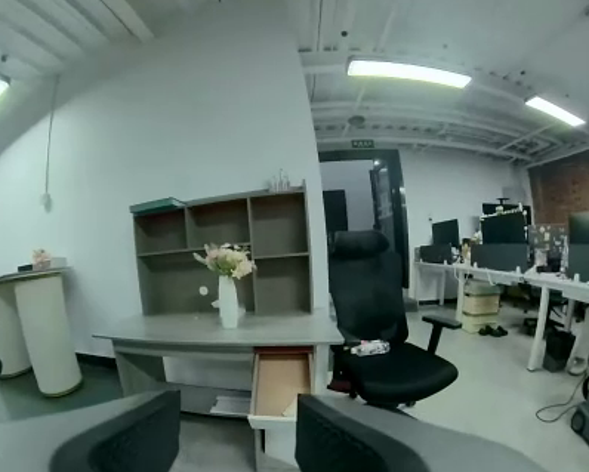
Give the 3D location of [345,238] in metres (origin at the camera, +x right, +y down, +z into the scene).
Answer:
(0.321, 0.014, 1.461)

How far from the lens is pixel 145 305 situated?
3.197 feet

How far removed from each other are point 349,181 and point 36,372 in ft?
15.23

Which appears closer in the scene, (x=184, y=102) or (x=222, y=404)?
(x=222, y=404)

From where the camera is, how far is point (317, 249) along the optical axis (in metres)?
1.12

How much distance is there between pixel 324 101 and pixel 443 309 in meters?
3.35

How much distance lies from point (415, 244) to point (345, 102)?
2331mm

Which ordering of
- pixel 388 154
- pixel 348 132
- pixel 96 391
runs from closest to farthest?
1. pixel 96 391
2. pixel 348 132
3. pixel 388 154

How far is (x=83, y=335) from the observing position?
1.03 meters

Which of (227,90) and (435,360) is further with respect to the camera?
(227,90)

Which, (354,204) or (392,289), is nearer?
(392,289)

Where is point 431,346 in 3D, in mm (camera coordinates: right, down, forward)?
(771, 550, 1087)

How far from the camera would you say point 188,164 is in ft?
3.72

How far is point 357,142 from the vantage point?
10.946ft

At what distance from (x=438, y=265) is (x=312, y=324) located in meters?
2.90

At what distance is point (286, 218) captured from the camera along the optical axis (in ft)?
3.71

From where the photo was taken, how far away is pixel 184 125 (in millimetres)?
1153

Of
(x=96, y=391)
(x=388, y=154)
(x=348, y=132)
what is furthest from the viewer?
(x=388, y=154)

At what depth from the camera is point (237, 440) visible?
823 mm

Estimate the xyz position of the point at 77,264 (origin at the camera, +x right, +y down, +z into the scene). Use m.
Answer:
(-1.441, 0.119, 1.071)

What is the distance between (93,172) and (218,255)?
1186mm

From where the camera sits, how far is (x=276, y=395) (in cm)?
61.5

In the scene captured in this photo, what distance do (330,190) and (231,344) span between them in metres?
3.78
